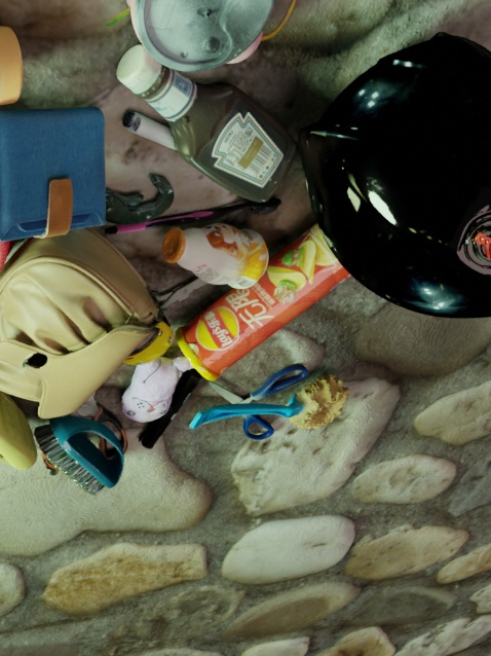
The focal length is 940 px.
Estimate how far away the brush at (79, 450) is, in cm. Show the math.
Opposite edges: (37, 426), (114, 485)
Real size across the view ≈ 11.3 cm
Size in pixels = √((114 − 37)² + (485 − 426)²) = 97 px
Distance from the camera = focal length × real size / size in pixels = 940 × 11.3 / 97 = 109.5 cm
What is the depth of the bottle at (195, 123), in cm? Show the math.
Opposite edges: (117, 66), (287, 171)
Real size across the view ≈ 17.9 cm
Size in pixels = √((287 − 117)² + (171 − 66)²) = 200 px
Distance from the camera = focal length × real size / size in pixels = 940 × 17.9 / 200 = 84.1 cm
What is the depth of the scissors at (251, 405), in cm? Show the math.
Opposite edges: (190, 428), (307, 368)
Real size across the view ≈ 16.6 cm
Size in pixels = √((307 − 190)² + (428 − 368)²) = 131 px
Distance from the camera = focal length × real size / size in pixels = 940 × 16.6 / 131 = 119.1 cm
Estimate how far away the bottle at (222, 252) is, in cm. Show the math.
Opposite edges: (162, 241), (267, 266)
Real size across the view ≈ 10.9 cm
Size in pixels = √((267 − 162)² + (266 − 241)²) = 108 px
Distance from the camera = focal length × real size / size in pixels = 940 × 10.9 / 108 = 94.9 cm
